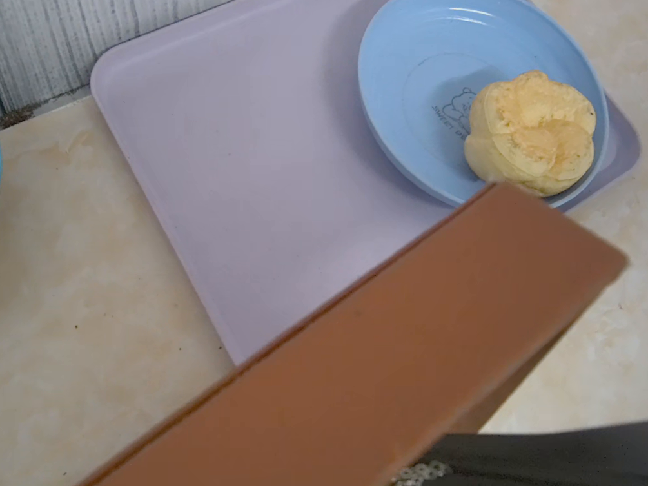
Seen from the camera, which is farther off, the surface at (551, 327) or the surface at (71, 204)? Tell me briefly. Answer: The surface at (71, 204) is the more distant one.
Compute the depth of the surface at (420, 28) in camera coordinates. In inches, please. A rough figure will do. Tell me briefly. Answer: Around 16 inches.
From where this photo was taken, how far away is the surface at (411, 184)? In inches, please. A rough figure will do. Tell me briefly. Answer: Close to 14 inches.
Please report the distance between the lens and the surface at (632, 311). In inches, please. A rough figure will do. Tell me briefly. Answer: 14 inches or so.
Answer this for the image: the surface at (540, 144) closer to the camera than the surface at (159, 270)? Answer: No.
